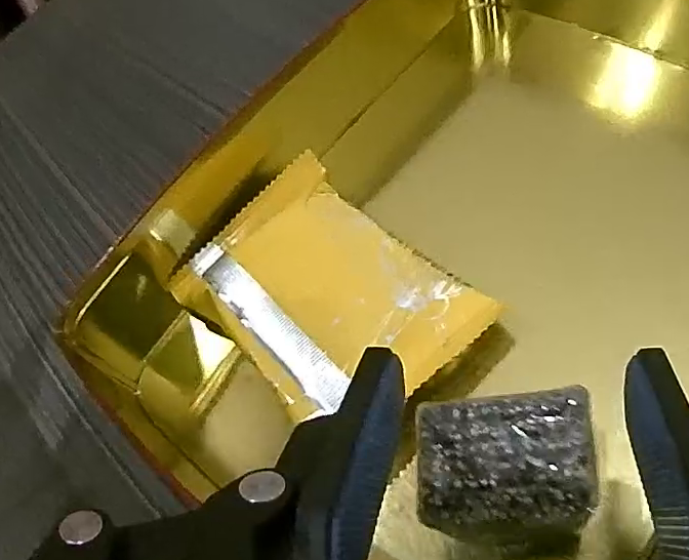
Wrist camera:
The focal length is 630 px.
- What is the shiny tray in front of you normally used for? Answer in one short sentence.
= It is used to hold or carry items.
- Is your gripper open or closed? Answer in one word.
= Open
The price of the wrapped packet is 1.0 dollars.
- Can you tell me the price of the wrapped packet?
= 1.0 dollars
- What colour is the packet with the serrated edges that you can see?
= Yellow-orange with a silver strip
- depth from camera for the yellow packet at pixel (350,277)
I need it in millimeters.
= 198
